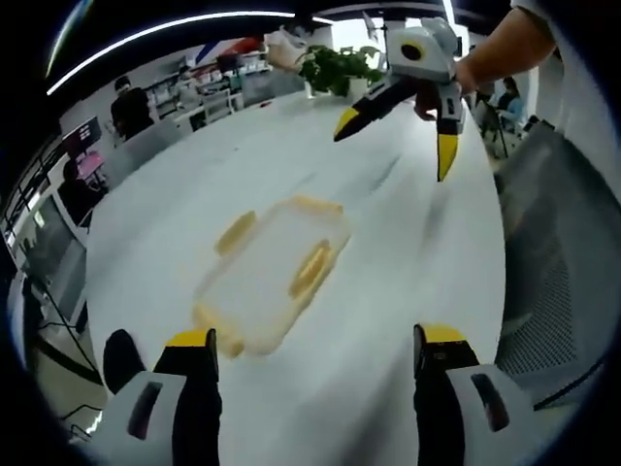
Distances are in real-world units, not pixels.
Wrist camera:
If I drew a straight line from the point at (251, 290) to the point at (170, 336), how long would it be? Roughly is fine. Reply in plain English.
The point at (251, 290) and the point at (170, 336) sit about 4 inches from each other.
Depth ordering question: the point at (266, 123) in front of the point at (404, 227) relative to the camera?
no
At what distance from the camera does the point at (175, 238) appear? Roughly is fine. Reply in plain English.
In camera coordinates, the point at (175, 238) has a depth of 10 inches.
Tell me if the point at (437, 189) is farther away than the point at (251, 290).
yes
